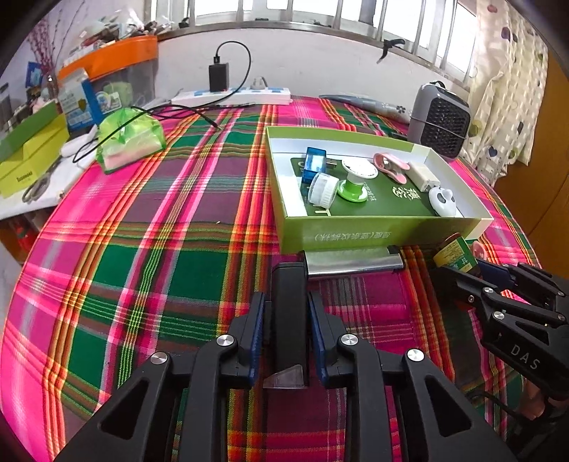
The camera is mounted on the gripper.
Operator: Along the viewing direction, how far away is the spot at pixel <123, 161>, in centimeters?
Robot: 20.8 centimeters
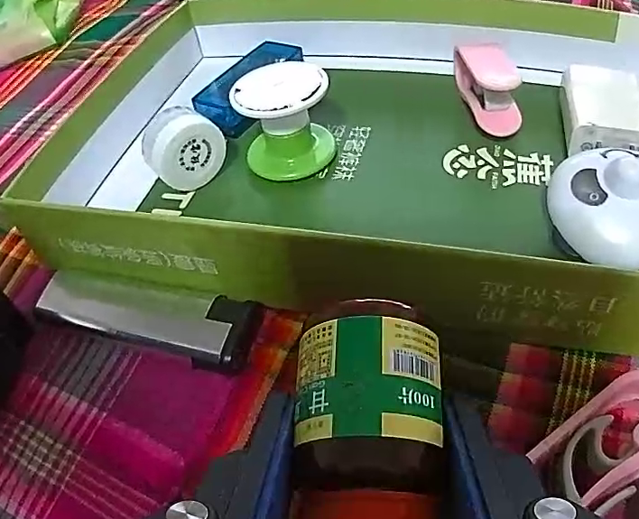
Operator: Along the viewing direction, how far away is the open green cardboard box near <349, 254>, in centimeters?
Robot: 13.2 centimeters
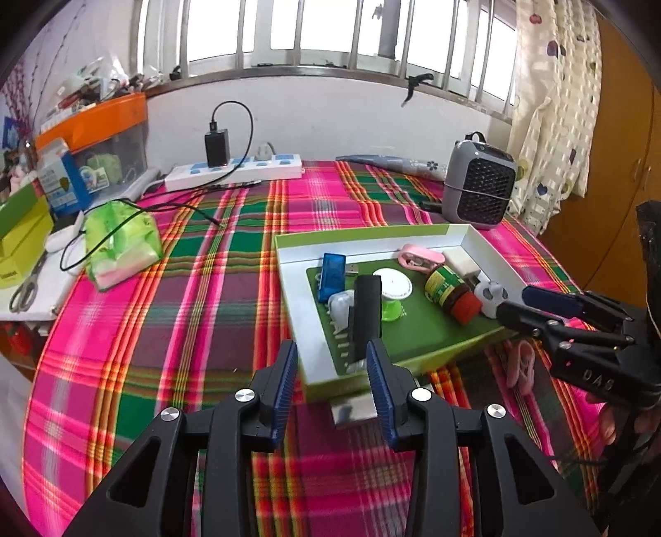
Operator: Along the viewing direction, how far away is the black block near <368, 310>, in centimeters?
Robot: 16.1 centimeters
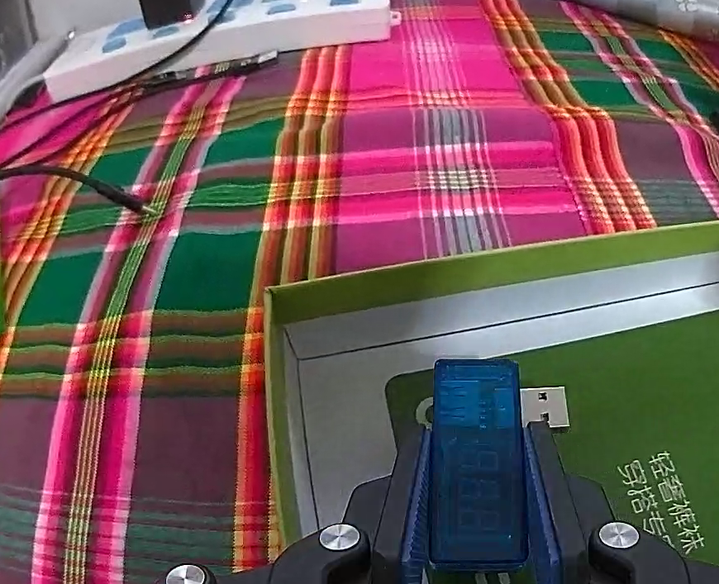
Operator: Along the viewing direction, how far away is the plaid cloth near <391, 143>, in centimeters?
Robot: 22.1 centimeters
